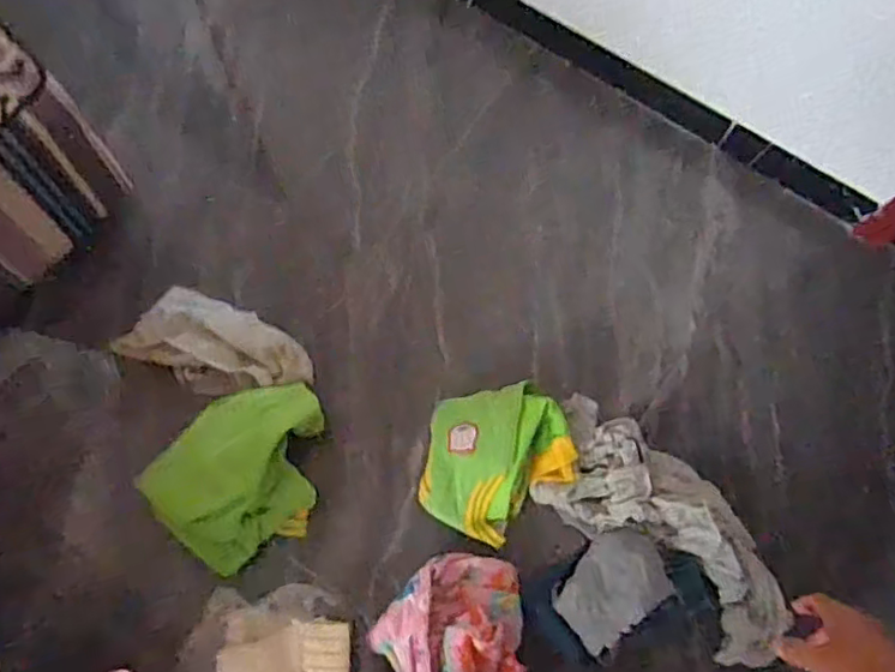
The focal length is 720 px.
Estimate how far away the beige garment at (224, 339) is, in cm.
131.9
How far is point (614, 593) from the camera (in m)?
1.17
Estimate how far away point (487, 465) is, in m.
1.19
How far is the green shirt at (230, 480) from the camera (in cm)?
125.8
